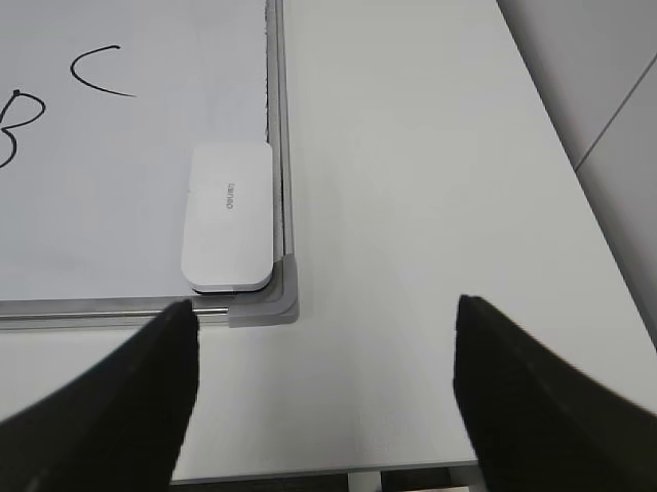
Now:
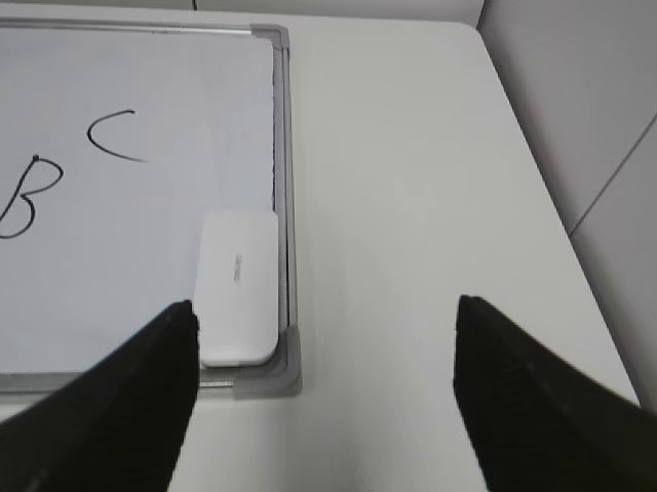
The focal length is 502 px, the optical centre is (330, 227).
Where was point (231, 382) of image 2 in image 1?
[226, 308]
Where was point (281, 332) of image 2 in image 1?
[277, 260]
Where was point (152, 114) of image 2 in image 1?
[138, 49]
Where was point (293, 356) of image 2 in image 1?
[289, 283]
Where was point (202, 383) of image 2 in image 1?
[196, 311]
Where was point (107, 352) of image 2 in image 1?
[96, 281]
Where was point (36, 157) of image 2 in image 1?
[17, 91]
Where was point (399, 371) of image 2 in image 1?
[399, 300]
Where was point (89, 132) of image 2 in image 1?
[73, 67]
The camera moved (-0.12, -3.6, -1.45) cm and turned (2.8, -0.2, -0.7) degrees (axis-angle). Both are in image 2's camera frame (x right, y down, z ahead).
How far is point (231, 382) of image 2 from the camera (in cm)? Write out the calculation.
Match in image 1: (226, 308)
Lens distortion: small
Without the rotation = (226, 308) rotated by (-2.8, 0.2, 0.7) degrees = (226, 332)
Disparity in y = 332 - 382 = -50 px
Pixels from centre = 332 - 227 = 105 px
Depth = (focal length * move down - pixels from centre * move ahead) / disparity = (502 * (-3.6) - 105 * (-1.45)) / (-50) = (-1807.2 - (-152.25)) / (-50) = -1654.95 / (-50) = 33.1 cm
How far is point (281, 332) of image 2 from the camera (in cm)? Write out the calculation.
Match in image 1: (277, 260)
Lens distortion: small
Without the rotation = (277, 260) rotated by (-2.8, 0.2, 0.7) degrees = (278, 284)
Disparity in y = 284 - 332 = -48 px
Pixels from centre = 284 - 227 = 57 px
Depth = (focal length * move down - pixels from centre * move ahead) / disparity = (502 * (-3.6) - 57 * (-1.45)) / (-48) = (-1807.2 - (-82.65)) / (-48) = -1724.55 / (-48) = 35.9 cm
